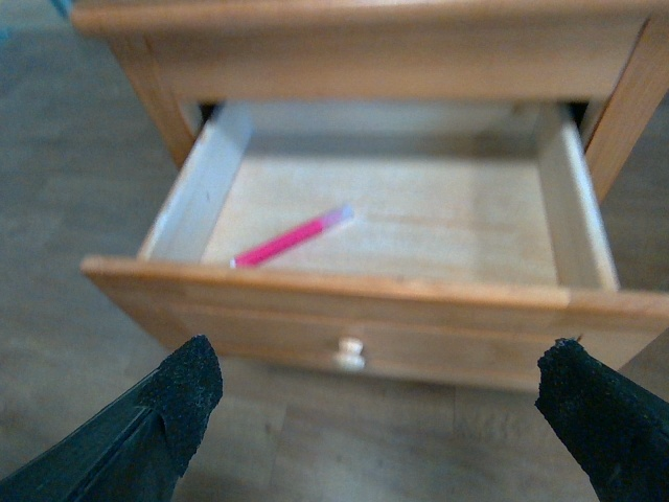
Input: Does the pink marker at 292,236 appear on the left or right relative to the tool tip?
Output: Left
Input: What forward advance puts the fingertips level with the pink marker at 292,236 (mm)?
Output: About 292 mm
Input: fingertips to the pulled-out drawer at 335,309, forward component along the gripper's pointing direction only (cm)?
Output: About 14.2 cm
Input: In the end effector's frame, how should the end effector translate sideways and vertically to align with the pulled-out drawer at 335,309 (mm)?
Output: 9 mm left, 96 mm down
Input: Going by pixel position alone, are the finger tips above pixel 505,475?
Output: Yes
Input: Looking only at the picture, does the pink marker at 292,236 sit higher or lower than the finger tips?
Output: Higher
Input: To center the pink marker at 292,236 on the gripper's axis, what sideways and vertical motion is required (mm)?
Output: 52 mm left, 121 mm down
